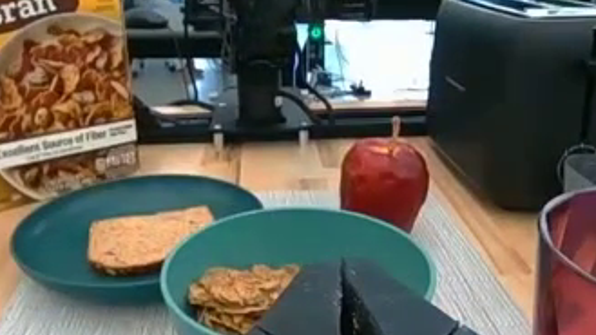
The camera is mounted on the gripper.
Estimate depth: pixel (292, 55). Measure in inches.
About 29.3in.
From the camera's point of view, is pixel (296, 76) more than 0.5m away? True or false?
True.
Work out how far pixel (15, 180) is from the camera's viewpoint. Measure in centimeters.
About 56.9cm.
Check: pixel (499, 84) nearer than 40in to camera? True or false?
True.
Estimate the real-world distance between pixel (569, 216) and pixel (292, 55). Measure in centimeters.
About 57.3cm.
